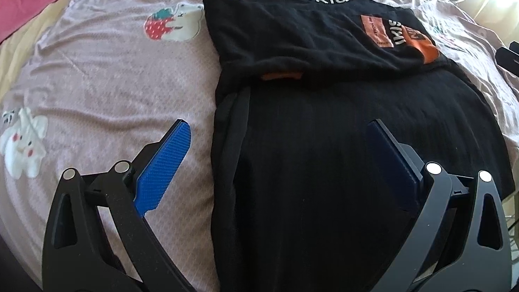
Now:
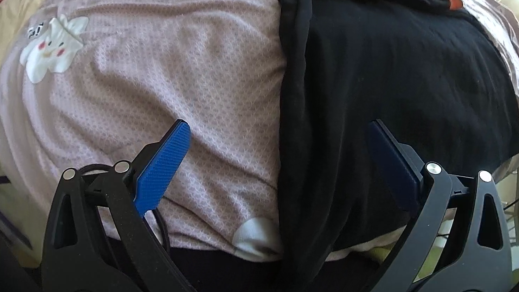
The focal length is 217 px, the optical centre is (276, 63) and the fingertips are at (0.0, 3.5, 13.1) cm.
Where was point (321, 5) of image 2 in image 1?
[260, 111]
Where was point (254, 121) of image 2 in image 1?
[194, 245]
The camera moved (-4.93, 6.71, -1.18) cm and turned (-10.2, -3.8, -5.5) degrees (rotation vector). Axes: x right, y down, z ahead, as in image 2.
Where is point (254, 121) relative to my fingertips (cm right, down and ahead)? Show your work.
Same point in image 1: (194, 245)
Lens distortion: too large to triangulate
Depth by eye ≈ 14.0 cm
Right of the camera = (x - centre x) × depth / focal length = (254 - 276) × 14.0 / 217 = -1.4 cm
Down from the camera = (y - centre y) × depth / focal length = (121 - 63) × 14.0 / 217 = 3.7 cm
From the fingertips = (right, down, depth) - fingertips = (-1.4, 3.7, 14.0) - (0.0, 3.5, 13.1) = (-1.4, 0.2, 0.9) cm
Between the fingers? maybe
